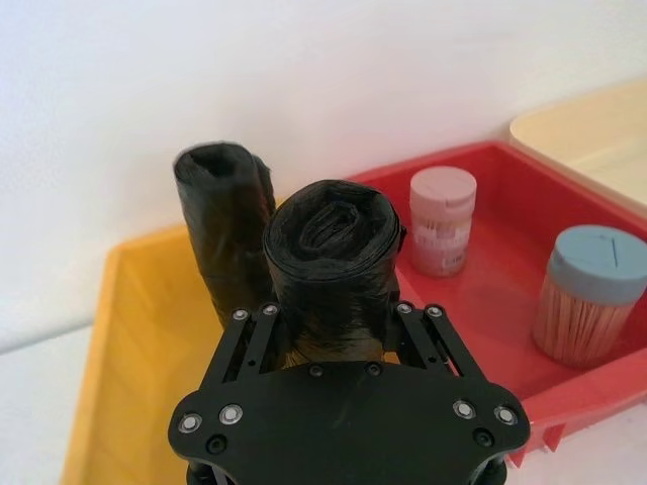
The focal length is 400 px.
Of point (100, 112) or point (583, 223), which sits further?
point (583, 223)

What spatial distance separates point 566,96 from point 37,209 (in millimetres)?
528

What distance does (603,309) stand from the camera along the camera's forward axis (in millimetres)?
233

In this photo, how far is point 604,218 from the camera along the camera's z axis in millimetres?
291

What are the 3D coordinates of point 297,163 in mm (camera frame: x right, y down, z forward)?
(-21, -69, 343)

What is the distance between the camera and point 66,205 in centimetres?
28.2

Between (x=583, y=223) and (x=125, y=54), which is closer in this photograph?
(x=125, y=54)

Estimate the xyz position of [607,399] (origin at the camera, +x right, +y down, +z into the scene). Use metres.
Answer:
(0.132, 0.073, 0.183)

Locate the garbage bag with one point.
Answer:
(333,243)

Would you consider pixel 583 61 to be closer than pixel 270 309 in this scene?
No

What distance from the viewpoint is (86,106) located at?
25.4 centimetres

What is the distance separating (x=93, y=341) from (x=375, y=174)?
0.875 feet

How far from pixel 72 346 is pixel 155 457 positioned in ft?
0.51

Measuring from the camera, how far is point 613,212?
0.930 ft

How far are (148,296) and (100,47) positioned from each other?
7.73 inches

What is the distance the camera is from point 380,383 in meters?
0.11

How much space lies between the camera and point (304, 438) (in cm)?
9.8

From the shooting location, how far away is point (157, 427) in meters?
0.27
